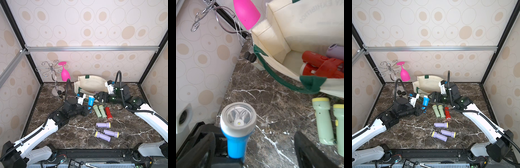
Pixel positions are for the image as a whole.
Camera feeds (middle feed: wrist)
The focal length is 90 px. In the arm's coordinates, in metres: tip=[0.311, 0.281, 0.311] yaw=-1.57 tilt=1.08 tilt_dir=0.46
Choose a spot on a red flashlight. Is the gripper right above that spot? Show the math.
Red flashlight: at (324, 65)
Where the gripper would land: (314, 134)
Error right in the image ≈ 0.079 m
Error up in the image ≈ 0.150 m
Image right, in the arm's axes = (cos(yaw), sin(yaw)) = (cos(-1.57), sin(-1.57)) = (0.001, -1.000)
Image up, in the arm's axes = (-sin(yaw), cos(yaw)) = (1.000, 0.001)
Move = error right × image right + error up × image up = 0.079 × (0.001, -1.000) + 0.150 × (1.000, 0.001) = (0.150, -0.079) m
New position = tip + move = (0.311, 0.281) + (0.150, -0.079) = (0.461, 0.202) m
Length of the move = √(0.150² + (-0.079)²) = 0.170 m
Lined up (within 0.02 m)? 0.170 ≥ 0.02, so no
